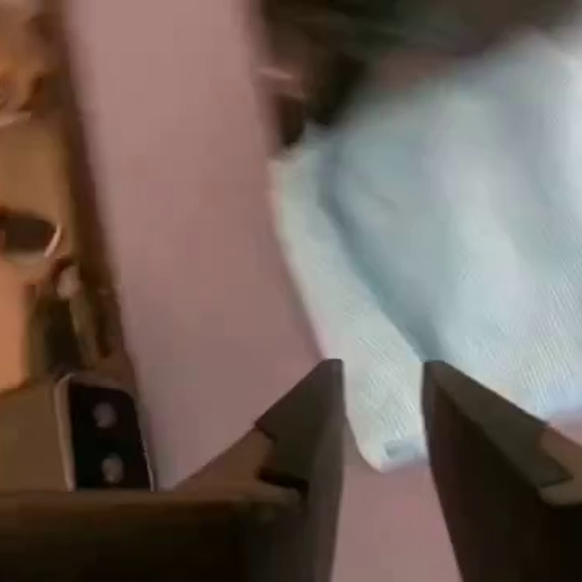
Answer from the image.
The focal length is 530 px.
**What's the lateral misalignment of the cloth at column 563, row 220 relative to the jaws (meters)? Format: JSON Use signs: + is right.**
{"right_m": 0.084}

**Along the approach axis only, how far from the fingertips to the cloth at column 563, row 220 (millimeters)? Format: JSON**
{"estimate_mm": 116}

